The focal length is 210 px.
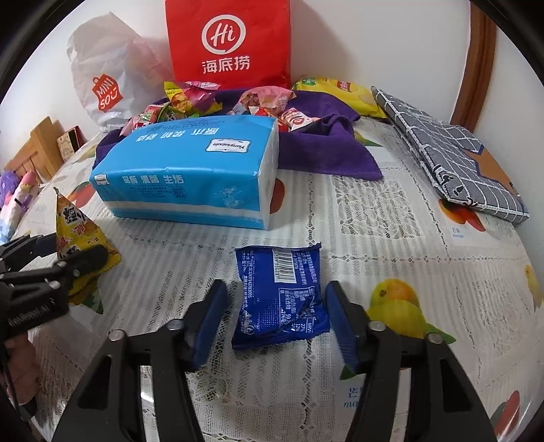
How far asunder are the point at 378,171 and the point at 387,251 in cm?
10.1

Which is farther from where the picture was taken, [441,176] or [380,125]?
[380,125]

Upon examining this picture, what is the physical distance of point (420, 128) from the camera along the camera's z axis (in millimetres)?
220

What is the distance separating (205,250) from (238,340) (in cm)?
7.0

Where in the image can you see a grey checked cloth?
(452, 150)

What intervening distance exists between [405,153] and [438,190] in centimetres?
8.3

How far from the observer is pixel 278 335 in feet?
0.327

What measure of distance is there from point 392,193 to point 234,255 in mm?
160

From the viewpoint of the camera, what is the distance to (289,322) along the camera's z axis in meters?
0.102

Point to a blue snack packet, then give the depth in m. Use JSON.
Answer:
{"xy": [282, 289], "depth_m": 0.112}

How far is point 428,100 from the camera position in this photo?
0.346 meters

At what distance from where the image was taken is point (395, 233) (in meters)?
0.153

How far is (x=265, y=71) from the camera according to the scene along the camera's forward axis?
28.9 cm

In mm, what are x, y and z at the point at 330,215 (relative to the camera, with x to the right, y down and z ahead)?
(44, -13, 164)

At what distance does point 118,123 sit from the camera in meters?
0.343

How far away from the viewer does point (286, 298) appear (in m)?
0.109

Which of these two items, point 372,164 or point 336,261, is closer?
point 336,261

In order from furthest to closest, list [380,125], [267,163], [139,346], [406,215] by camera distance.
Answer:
[380,125], [406,215], [267,163], [139,346]

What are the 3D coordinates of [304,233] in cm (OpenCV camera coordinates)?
(2.1, 0.2, 15.3)
